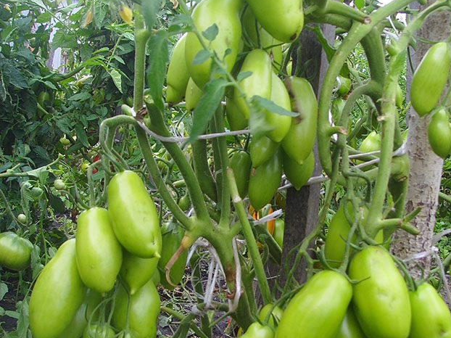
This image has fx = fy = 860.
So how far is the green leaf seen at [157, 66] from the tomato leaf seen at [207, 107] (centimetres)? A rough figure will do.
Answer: 6 centimetres
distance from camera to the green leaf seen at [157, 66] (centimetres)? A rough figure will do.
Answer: 71 centimetres
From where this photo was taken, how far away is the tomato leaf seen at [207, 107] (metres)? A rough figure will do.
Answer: 0.69 metres
